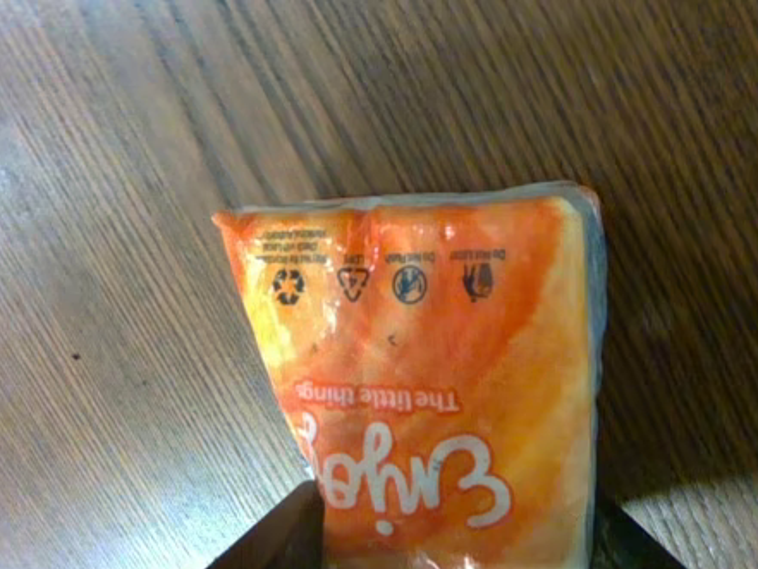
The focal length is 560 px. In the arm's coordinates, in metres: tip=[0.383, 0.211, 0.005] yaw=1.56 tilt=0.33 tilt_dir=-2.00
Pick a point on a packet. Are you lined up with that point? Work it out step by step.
Packet: pixel (425, 298)
Spot straight below the gripper: (444, 512)
Offset right in the picture ≈ 0.002 m
Offset up in the picture ≈ 0.042 m
Picture right, in the arm's axes = (cos(yaw), sin(yaw)) = (cos(1.56), sin(1.56)) = (0.011, 1.000)
Picture up, in the arm's axes = (-sin(yaw), cos(yaw)) = (-1.000, 0.011)
Move = offset right × picture right + offset up × picture up = 0.002 × (0.011, 1.000) + 0.042 × (-1.000, 0.011) = (-0.042, 0.002) m
Goal = tip + move = (0.383, 0.211) + (-0.042, 0.002) = (0.341, 0.213) m
Length of the move = √((-0.042)² + 0.002²) = 0.042 m
Lined up (within 0.02 m)? 0.042 ≥ 0.02, so no
